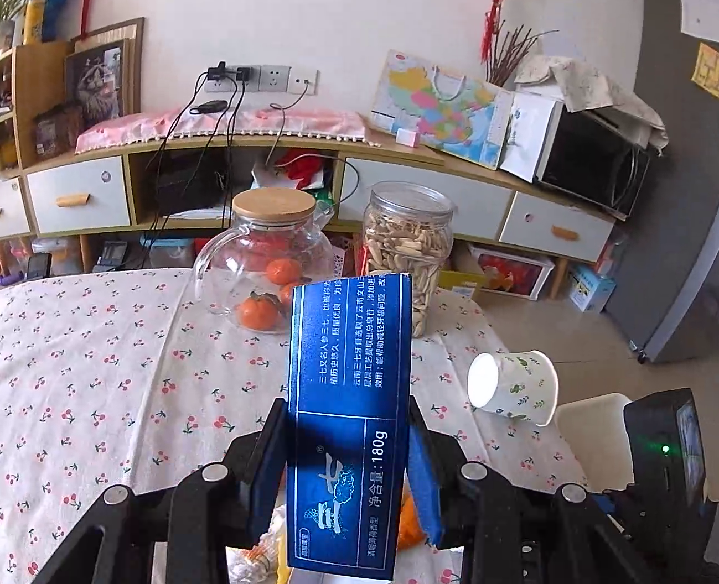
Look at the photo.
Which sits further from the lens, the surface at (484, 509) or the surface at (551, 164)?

That would be the surface at (551, 164).

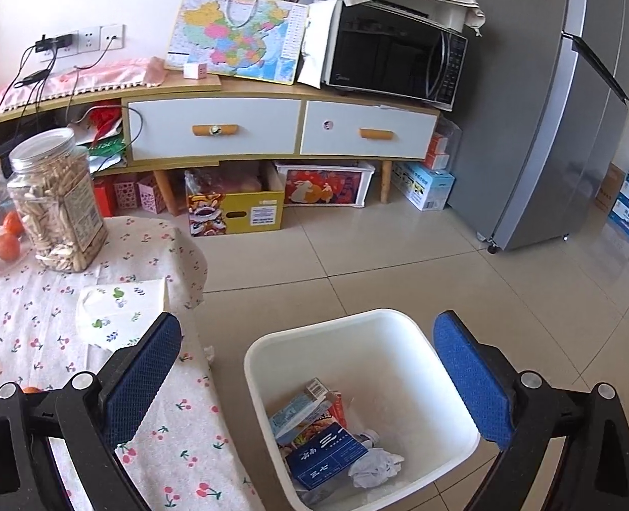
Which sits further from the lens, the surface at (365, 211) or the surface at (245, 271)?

That would be the surface at (365, 211).

